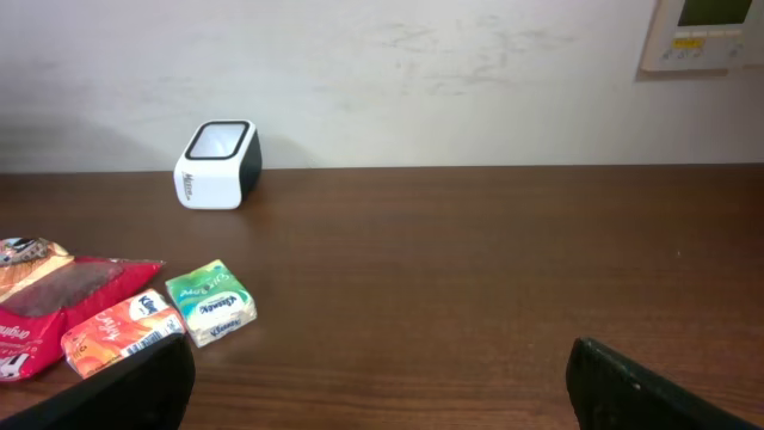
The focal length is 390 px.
Q: To place a caption next to the orange Kleenex pack inside the gap between the orange Kleenex pack and the gripper, should it sit to the left or right of the orange Kleenex pack?
[a] right [b] left
A: a
Q: To come at the orange Kleenex pack from its side facing the gripper, should you approach it from its left or right, in the camera's view?
[a] right [b] left
A: a
Q: Pulling the red bag @ (60, 287) to centre it in the picture: is the leading edge its right or left side?
[a] right [b] left
A: a
